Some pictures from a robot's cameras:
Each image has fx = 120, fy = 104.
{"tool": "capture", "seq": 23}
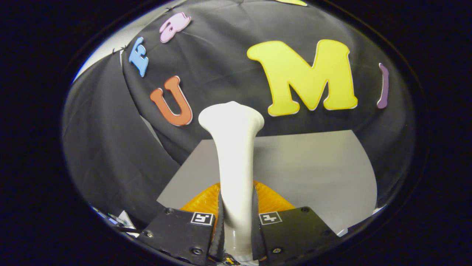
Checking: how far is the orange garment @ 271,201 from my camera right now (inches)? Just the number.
3.5
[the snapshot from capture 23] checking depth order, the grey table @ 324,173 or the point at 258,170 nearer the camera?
grey table @ 324,173
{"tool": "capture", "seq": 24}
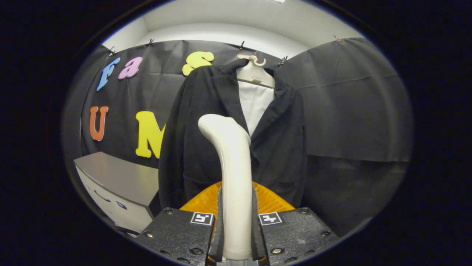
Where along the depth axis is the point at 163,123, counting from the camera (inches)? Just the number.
21.1
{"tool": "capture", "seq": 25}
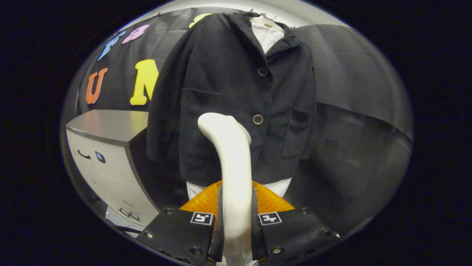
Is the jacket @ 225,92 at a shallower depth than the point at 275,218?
nope
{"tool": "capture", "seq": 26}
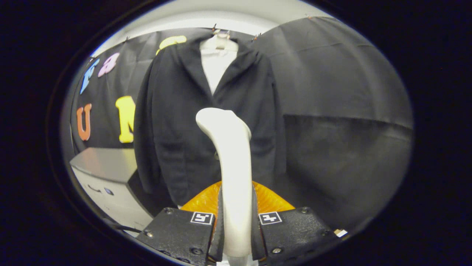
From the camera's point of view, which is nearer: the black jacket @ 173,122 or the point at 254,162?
black jacket @ 173,122
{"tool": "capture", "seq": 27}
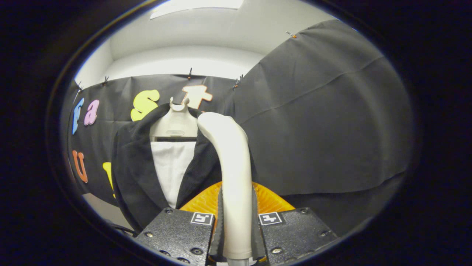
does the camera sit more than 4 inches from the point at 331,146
yep
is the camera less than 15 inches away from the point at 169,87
nope
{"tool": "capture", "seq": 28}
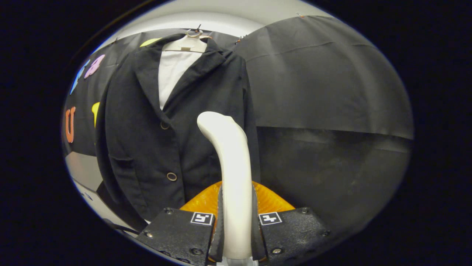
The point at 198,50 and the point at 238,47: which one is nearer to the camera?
point at 198,50
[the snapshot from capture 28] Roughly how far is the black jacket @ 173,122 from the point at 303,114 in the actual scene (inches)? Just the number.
13.6
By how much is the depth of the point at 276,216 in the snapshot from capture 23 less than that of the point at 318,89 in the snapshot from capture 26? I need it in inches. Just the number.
11.2
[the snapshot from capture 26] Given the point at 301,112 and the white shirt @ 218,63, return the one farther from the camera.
point at 301,112
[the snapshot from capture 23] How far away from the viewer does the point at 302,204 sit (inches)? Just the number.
5.2
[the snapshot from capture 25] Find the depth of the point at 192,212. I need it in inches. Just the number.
2.6
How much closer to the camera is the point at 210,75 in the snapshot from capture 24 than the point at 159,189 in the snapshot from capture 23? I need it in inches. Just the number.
13.3
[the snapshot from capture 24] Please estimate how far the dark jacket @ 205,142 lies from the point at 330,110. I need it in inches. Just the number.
19.6
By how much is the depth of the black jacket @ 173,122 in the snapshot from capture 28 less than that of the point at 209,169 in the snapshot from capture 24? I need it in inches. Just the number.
2.2
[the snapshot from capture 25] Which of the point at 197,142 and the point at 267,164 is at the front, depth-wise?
point at 197,142
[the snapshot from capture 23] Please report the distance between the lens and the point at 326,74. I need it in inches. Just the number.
9.7
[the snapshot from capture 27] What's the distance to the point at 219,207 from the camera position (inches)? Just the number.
3.3
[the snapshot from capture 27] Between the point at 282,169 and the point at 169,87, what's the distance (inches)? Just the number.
30.9
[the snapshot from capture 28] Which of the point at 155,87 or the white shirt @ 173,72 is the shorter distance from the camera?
point at 155,87
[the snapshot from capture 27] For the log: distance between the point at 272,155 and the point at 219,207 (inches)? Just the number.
14.3
